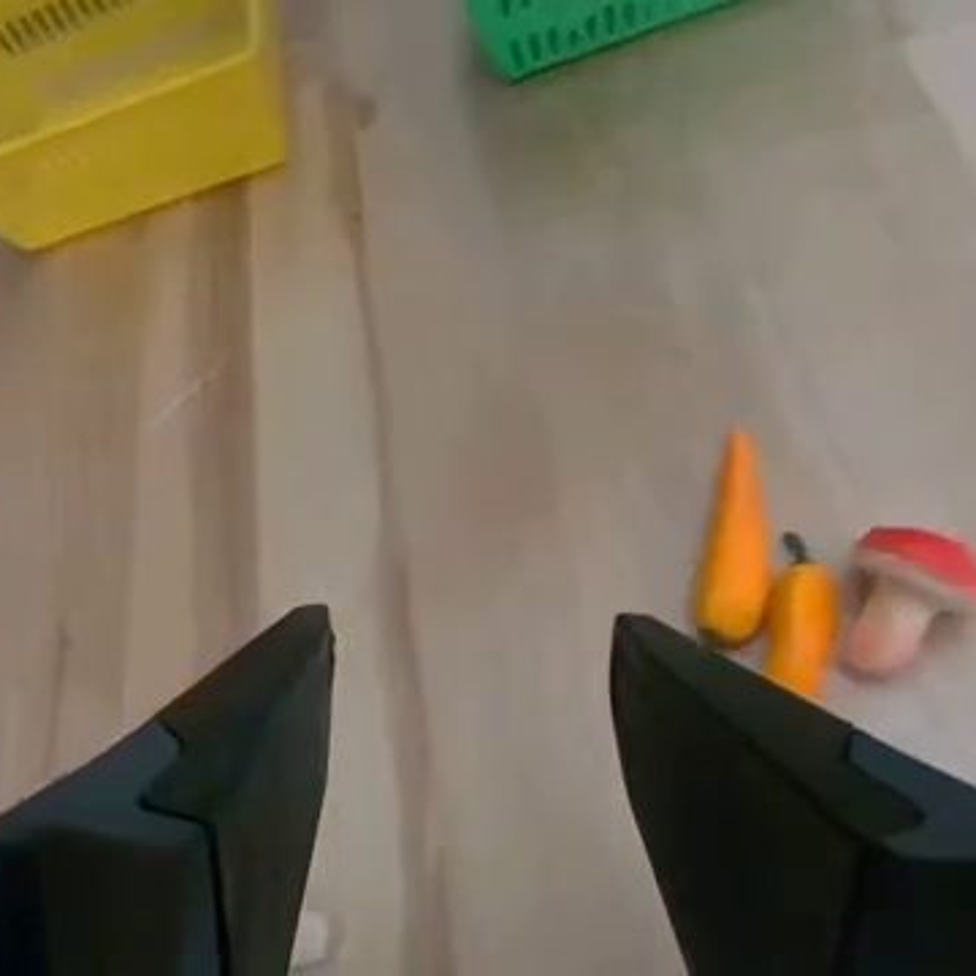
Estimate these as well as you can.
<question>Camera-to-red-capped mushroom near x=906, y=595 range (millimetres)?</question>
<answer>196</answer>
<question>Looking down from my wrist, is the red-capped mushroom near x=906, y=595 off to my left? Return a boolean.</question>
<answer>False</answer>
